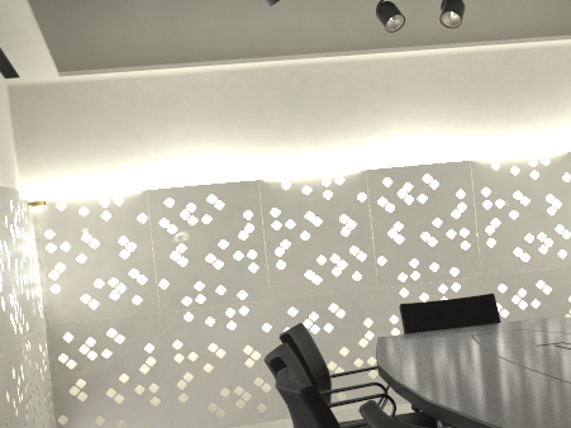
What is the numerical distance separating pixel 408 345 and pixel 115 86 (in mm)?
2832

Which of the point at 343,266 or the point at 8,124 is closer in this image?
the point at 8,124

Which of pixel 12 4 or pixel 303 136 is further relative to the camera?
pixel 303 136

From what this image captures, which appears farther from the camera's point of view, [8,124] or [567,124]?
[567,124]

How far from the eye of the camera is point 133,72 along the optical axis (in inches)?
235

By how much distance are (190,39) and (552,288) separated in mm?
2436

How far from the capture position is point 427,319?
464cm

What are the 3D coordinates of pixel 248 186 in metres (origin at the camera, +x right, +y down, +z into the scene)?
(-0.19, -0.14, 6.07)

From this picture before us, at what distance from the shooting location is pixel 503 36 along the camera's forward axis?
21.1 feet

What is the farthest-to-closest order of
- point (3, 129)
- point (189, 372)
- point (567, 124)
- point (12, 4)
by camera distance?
point (567, 124) > point (189, 372) > point (3, 129) > point (12, 4)

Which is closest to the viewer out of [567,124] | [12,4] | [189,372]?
[12,4]

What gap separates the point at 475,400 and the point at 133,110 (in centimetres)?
395

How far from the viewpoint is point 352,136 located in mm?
6302

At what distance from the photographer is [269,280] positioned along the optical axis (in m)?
6.07

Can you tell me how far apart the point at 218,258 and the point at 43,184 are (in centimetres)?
101

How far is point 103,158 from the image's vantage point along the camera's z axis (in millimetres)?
6119

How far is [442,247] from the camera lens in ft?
20.4

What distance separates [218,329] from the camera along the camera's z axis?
6.04 m

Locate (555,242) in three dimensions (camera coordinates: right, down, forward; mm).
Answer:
(1523, 160, 6277)

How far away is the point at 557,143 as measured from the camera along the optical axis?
6.46 m

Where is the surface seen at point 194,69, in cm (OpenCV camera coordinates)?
(-48, -76, 603)

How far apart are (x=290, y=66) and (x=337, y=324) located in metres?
1.45

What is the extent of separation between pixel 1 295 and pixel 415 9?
10.4 ft
